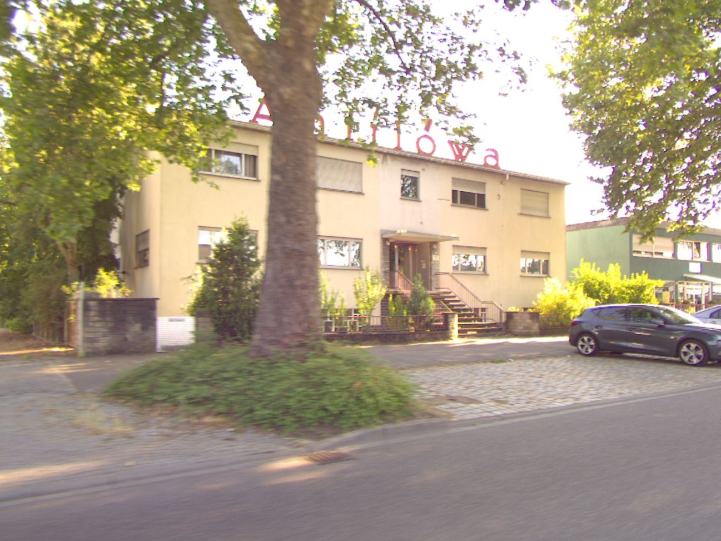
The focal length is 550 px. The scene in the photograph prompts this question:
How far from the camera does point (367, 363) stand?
8257mm

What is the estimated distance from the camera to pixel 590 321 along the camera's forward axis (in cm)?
1587

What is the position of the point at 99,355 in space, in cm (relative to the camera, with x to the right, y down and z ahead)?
(-655, 205, 1320)

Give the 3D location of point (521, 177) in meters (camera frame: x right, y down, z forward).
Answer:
(8.64, -4.80, 30.67)

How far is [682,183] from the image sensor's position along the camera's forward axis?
2406 cm

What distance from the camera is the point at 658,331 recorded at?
47.2ft

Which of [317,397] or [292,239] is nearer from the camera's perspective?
[317,397]

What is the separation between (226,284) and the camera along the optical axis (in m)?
15.2

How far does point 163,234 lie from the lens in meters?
19.1

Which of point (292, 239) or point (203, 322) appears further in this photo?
point (203, 322)

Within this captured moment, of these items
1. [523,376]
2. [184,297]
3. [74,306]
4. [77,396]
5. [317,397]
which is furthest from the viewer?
[184,297]

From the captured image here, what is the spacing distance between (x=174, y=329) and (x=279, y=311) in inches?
308

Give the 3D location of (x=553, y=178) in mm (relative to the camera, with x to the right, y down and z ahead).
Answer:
(10633, -4882, 31590)

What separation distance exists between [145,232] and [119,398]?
45.2 feet

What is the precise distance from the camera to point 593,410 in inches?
328

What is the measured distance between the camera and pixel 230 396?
7.05 metres

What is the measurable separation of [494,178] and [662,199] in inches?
318

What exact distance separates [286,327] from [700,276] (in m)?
41.6

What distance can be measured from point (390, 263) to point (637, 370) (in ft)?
53.4

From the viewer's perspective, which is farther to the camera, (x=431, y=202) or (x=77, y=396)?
(x=431, y=202)

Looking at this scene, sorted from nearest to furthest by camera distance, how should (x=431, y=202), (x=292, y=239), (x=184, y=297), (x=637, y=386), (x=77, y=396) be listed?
(x=292, y=239) → (x=77, y=396) → (x=637, y=386) → (x=184, y=297) → (x=431, y=202)

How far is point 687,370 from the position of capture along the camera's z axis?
12.4 meters

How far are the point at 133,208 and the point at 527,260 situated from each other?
75.5 ft
